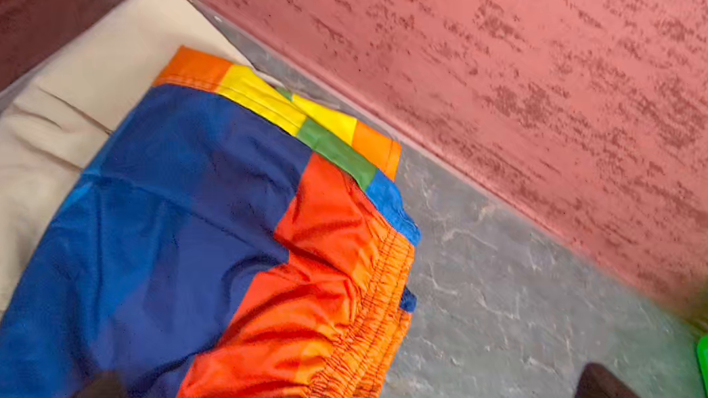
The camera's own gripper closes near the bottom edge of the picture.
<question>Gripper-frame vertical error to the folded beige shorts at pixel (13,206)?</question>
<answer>Down: 8.7 cm.</answer>
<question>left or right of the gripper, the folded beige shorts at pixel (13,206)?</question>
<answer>left</answer>
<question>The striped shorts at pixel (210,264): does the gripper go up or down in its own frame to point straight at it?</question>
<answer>Down.</answer>
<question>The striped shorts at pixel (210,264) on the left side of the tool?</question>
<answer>yes</answer>
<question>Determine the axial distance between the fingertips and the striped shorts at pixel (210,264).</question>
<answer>Approx. 18.1 cm.</answer>
